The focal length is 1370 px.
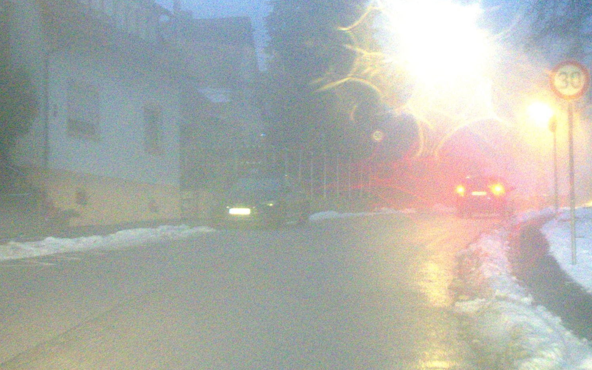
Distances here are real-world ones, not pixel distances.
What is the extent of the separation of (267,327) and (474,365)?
2910 mm

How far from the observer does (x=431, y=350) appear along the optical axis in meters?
11.5

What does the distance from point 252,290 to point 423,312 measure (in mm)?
3141

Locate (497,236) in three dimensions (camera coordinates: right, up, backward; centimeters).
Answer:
(363, -92, -2469)

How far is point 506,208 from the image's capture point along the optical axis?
153ft

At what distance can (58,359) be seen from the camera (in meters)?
10.8

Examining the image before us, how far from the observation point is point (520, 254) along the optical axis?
21.2 meters

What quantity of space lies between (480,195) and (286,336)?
115 ft

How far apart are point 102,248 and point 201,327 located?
12.2 meters

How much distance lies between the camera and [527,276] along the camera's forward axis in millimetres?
17425

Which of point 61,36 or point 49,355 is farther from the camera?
point 61,36

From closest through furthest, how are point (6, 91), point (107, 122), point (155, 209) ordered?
point (6, 91) < point (107, 122) < point (155, 209)

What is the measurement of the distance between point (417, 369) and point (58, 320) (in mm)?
4390

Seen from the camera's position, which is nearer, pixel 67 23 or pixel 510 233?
pixel 510 233

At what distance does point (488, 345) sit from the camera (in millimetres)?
11600

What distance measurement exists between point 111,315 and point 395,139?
164 ft

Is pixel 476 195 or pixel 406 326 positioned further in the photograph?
pixel 476 195

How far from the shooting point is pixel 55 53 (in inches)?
1252

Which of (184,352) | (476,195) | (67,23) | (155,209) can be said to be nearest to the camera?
(184,352)

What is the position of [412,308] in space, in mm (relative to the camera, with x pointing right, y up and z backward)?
(1258, -1323, -14829)

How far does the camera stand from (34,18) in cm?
3181

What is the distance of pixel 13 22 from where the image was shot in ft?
104

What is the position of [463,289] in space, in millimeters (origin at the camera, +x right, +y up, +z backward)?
(2050, -1278, -16816)
